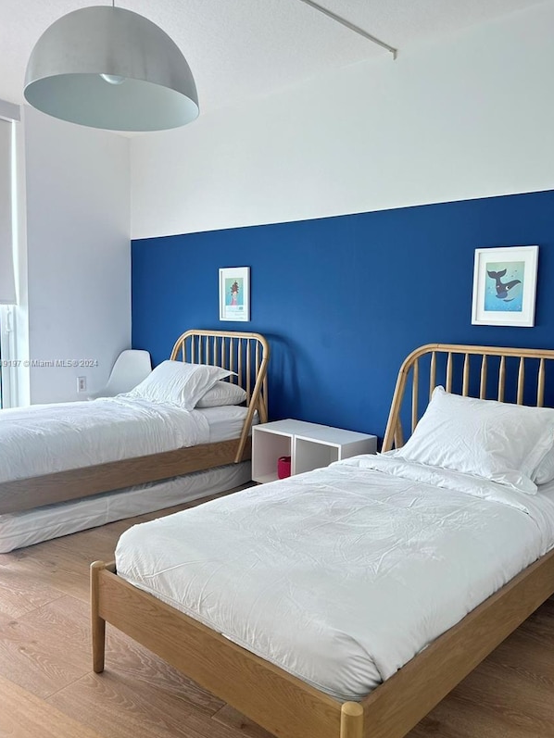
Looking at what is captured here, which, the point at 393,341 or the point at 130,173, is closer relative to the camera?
the point at 393,341

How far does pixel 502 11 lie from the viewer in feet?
9.44

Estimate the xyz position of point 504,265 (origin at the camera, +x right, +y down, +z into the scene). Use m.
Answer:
(1.13, -0.51, 2.99)

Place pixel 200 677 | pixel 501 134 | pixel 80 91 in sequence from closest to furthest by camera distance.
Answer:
1. pixel 200 677
2. pixel 80 91
3. pixel 501 134

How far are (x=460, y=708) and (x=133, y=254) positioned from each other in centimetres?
424

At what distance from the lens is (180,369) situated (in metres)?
4.16

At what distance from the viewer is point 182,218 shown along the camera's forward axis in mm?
4684

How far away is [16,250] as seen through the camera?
14.5ft

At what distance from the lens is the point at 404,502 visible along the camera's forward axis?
2.28 metres

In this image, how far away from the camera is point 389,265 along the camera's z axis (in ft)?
11.3

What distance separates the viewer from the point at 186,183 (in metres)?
4.61

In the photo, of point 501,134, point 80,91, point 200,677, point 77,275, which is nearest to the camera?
point 200,677

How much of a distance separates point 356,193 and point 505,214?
930 millimetres

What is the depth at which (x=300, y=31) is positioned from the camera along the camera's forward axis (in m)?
3.09

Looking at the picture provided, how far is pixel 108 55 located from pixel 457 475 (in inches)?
77.7

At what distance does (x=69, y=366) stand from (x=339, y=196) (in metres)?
2.51

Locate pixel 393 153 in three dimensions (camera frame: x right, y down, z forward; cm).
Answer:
(66, -122, 340)

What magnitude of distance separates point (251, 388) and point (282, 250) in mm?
995

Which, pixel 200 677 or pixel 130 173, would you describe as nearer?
pixel 200 677

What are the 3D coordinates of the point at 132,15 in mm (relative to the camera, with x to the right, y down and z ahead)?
(-422, -1030, 1742)

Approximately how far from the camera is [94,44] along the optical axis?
167 cm

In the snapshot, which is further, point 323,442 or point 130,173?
point 130,173

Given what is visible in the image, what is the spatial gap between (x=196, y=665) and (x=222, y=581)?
0.82 ft
